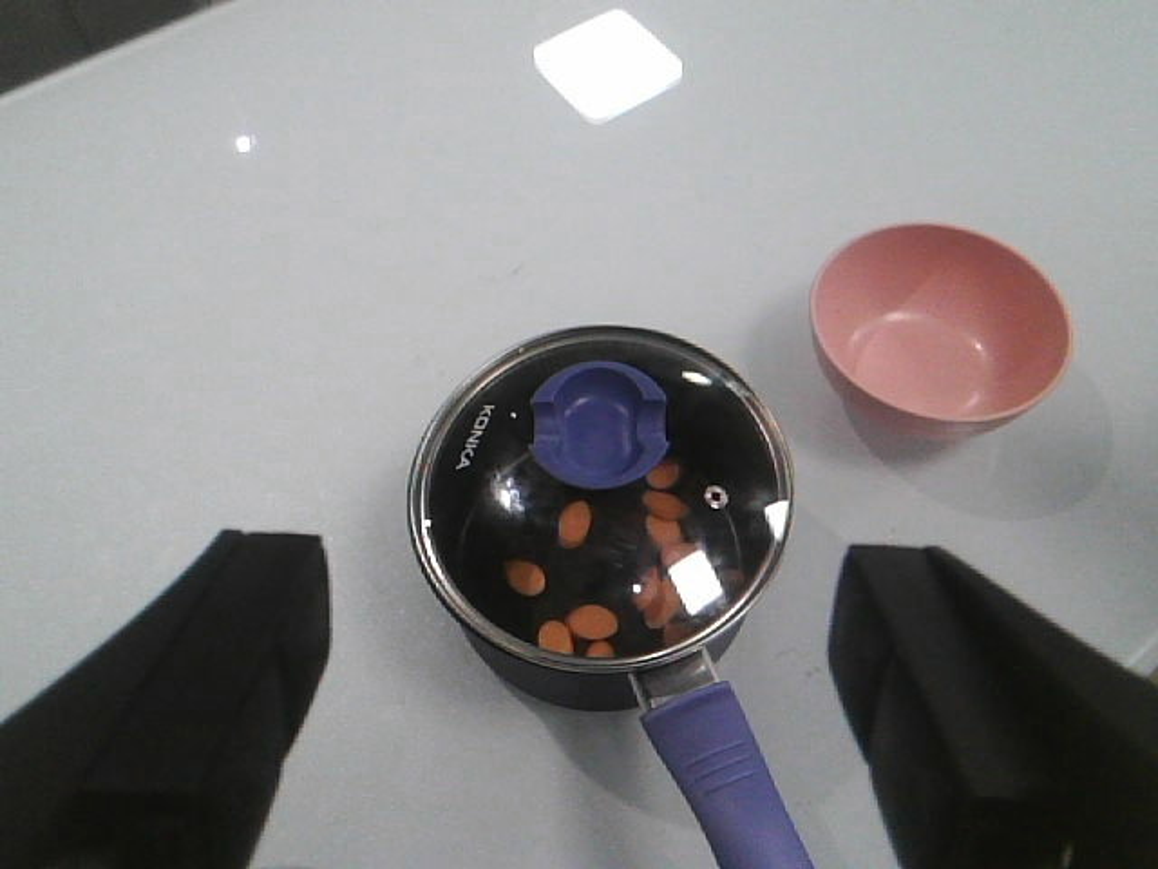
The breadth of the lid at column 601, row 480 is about 0.166 m.
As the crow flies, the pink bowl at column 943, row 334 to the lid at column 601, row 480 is 0.288 m.
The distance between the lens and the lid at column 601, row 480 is 0.344 m.
